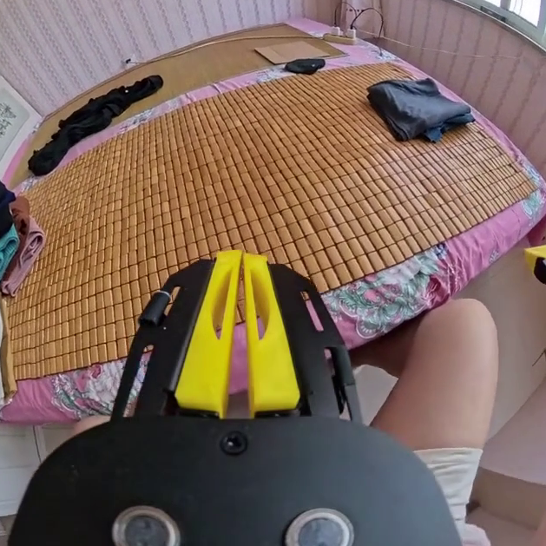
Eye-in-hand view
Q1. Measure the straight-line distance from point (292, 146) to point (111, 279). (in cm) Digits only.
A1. 56.1

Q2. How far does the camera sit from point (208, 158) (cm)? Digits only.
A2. 60.6

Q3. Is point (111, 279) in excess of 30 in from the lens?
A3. No.

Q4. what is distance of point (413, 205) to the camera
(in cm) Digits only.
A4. 48.8

